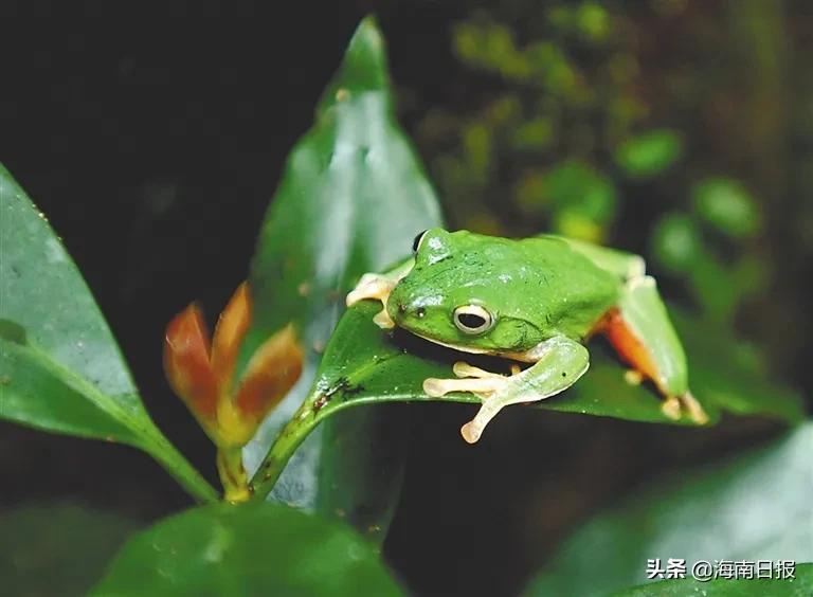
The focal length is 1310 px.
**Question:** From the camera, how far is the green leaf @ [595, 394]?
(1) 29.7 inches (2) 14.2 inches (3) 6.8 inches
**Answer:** 3

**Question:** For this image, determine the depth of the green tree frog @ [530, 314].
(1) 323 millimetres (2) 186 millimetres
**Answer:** 2

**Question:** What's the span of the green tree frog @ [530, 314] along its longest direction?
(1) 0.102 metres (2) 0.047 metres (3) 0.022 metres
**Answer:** 2

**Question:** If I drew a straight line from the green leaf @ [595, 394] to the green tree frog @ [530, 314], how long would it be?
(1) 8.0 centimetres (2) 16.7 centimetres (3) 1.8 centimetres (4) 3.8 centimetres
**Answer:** 3

